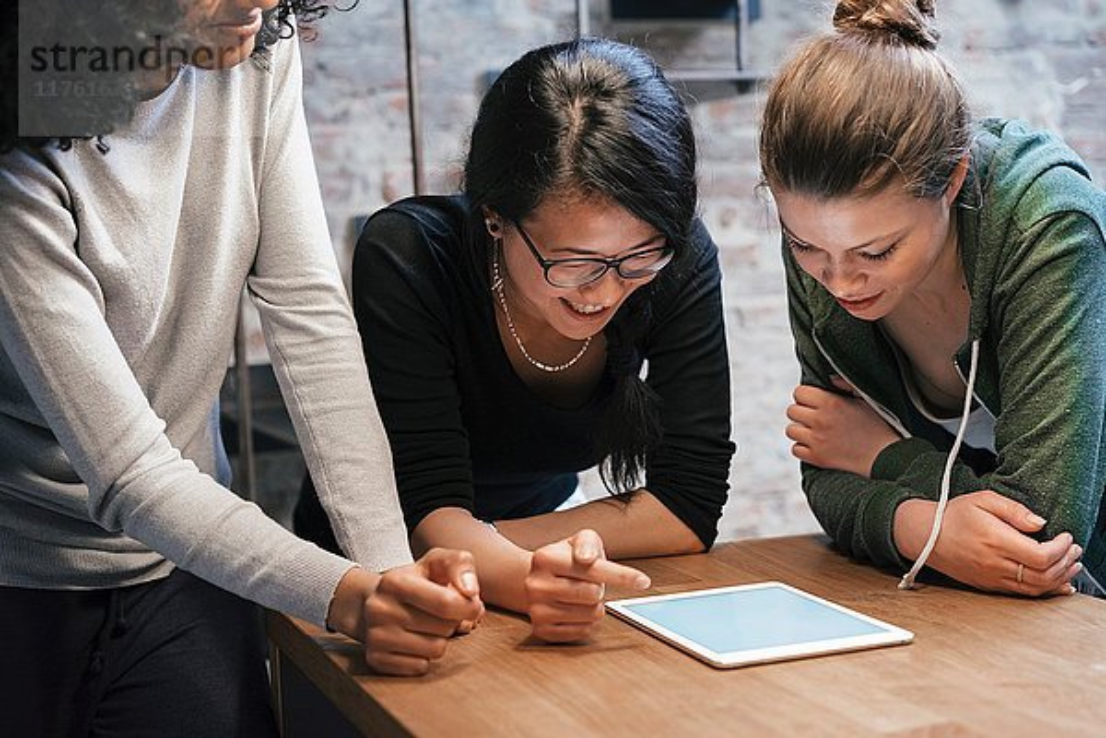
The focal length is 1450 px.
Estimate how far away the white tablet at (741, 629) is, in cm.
128.1
